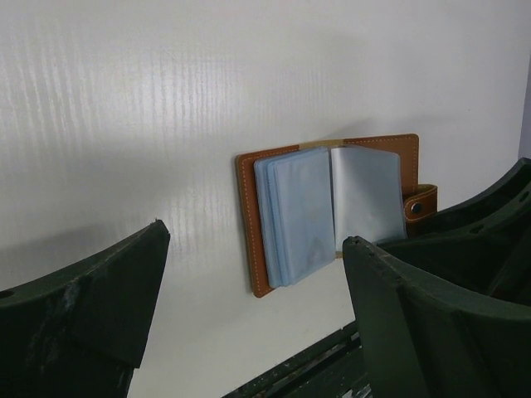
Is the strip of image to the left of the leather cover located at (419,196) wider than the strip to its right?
yes
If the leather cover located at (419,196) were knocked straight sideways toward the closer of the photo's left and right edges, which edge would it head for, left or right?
right
